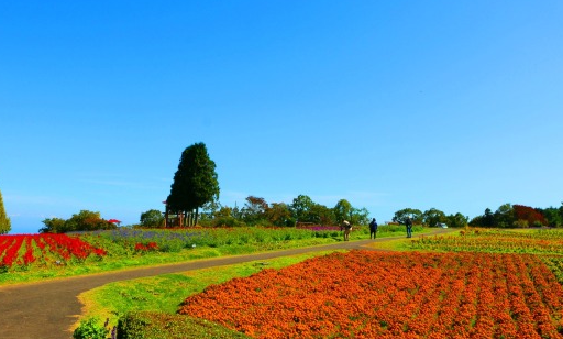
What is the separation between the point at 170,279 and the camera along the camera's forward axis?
56.3 feet

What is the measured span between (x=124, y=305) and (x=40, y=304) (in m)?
2.55

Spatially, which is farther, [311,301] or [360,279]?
[360,279]

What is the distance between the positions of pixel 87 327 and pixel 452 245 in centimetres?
3390

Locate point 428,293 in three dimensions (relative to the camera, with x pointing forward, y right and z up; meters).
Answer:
(16.35, 5.59, -4.73)

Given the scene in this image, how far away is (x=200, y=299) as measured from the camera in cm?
1382

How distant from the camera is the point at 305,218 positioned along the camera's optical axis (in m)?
67.4

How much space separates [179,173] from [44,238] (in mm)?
30377

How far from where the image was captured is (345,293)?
15.8 meters

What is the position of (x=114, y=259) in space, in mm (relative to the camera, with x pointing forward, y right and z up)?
(22587, -8990, -4848)

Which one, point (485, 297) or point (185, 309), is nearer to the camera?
point (185, 309)

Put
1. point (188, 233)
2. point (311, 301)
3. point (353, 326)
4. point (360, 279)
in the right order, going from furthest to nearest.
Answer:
point (188, 233)
point (360, 279)
point (311, 301)
point (353, 326)

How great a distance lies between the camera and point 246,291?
50.0 feet

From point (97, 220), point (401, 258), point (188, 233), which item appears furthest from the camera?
point (97, 220)

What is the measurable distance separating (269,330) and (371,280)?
27.7 feet

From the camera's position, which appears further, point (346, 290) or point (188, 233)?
point (188, 233)

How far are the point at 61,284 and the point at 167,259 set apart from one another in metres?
7.41

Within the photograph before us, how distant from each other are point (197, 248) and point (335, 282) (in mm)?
13582

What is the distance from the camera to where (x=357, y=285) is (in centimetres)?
1725

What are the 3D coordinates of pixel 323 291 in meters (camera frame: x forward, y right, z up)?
(16.10, 1.60, -4.61)

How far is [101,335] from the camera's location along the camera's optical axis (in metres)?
8.76

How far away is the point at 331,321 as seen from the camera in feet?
40.3

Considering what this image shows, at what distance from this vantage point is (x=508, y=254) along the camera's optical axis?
101 feet
